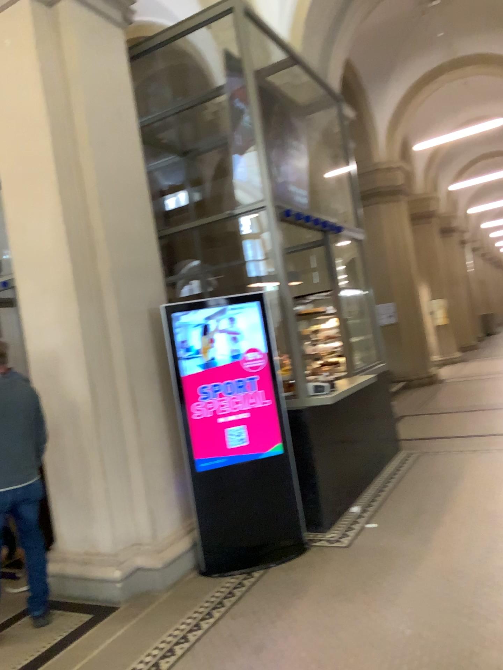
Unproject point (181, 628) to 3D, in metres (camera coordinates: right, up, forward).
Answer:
(-0.39, -1.60, 3.01)

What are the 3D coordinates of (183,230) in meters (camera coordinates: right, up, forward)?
(-0.58, 0.87, 4.67)

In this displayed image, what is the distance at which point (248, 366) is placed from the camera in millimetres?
3896

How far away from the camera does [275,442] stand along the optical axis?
155 inches

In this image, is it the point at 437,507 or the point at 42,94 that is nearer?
the point at 42,94

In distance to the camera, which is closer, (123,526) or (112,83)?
(123,526)

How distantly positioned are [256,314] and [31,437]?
168 cm

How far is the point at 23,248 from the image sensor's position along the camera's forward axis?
3807 millimetres

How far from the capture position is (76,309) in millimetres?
3609

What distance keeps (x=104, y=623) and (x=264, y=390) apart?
5.71ft

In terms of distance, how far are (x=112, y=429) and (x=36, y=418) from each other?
48 centimetres

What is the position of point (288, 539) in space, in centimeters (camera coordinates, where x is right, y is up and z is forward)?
(25, -146, 391)

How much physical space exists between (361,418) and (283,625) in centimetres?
226

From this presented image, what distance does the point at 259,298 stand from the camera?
400 centimetres

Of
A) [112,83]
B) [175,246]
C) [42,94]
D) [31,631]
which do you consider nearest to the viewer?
[31,631]

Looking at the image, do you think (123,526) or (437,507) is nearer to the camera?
(123,526)

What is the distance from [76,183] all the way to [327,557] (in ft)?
9.71

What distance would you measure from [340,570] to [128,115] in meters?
3.42

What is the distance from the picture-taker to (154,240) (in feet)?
13.3

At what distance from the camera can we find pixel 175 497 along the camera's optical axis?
3811 millimetres

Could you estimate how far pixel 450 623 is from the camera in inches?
104

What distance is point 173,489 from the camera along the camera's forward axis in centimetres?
380

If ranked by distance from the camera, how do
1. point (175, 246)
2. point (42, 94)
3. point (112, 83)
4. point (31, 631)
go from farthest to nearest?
point (175, 246), point (112, 83), point (42, 94), point (31, 631)
